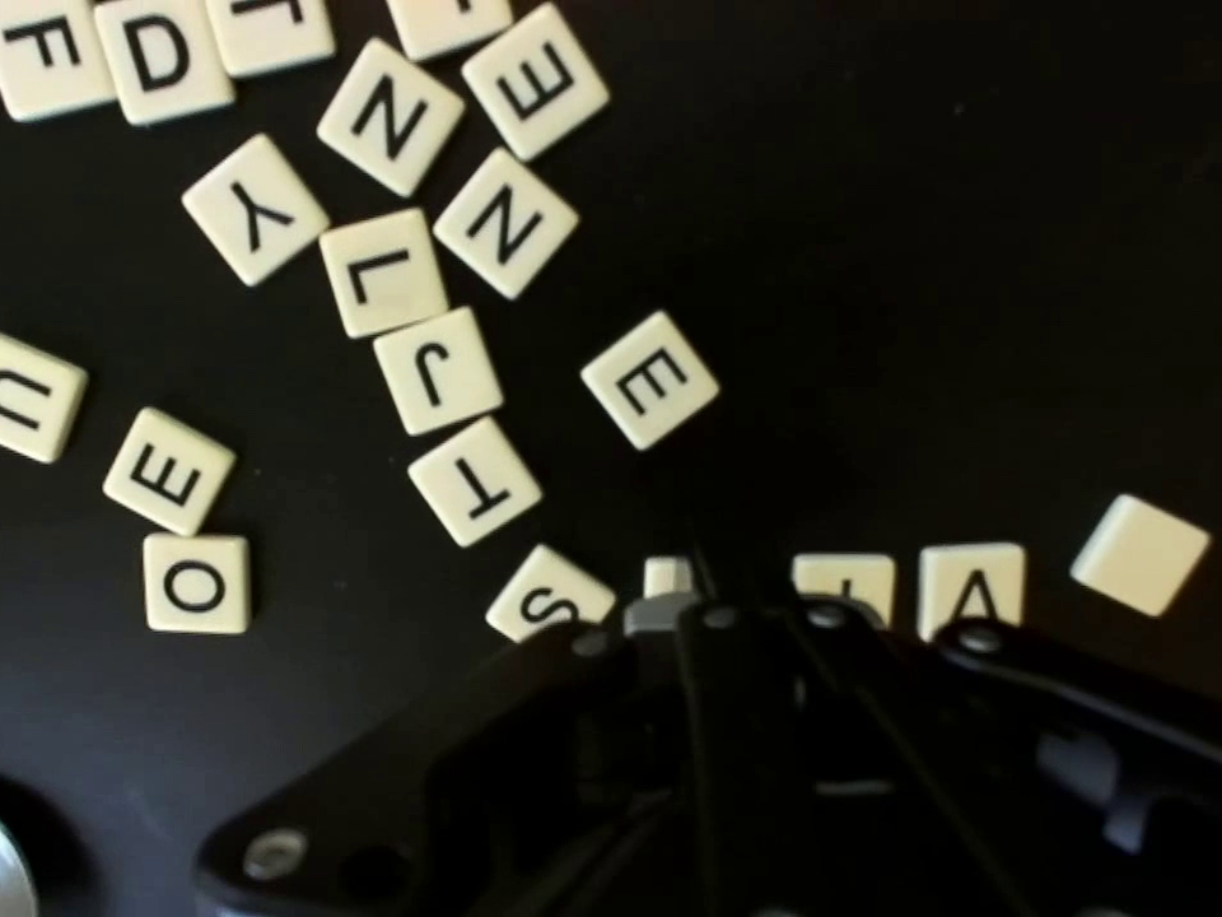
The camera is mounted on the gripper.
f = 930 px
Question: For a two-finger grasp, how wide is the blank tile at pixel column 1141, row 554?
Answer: 2.1 centimeters

